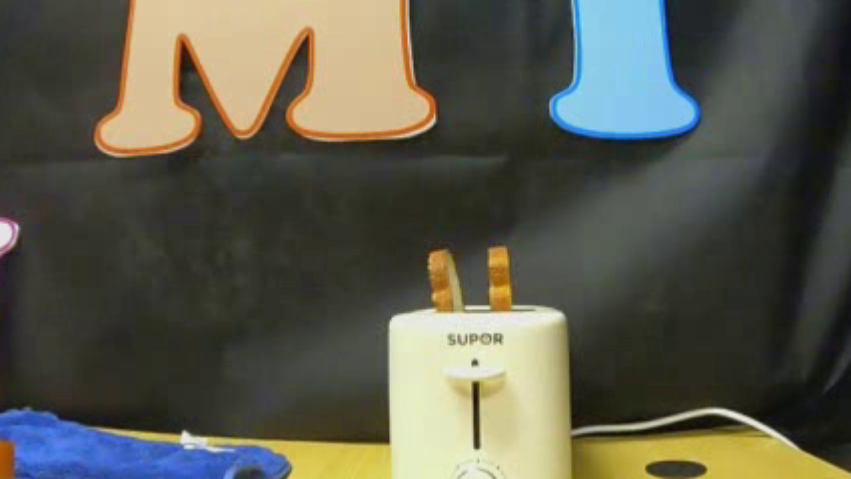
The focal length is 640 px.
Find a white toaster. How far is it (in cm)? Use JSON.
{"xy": [482, 474], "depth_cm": 41.9}
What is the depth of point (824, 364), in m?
0.729
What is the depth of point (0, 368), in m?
0.695
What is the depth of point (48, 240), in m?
0.685
